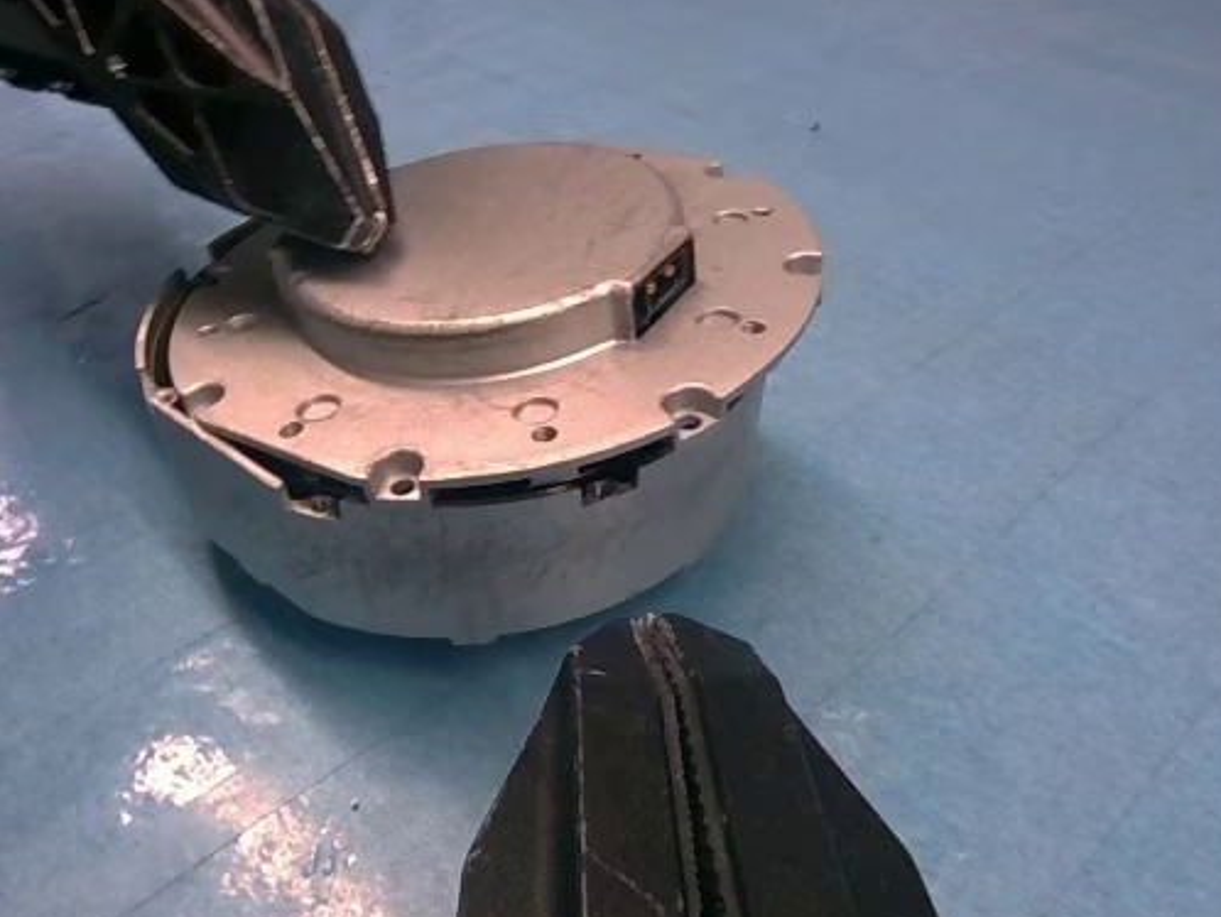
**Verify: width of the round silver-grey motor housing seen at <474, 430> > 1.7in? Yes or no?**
Yes.

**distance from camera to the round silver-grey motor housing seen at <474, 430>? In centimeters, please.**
About 12.5cm from the camera.

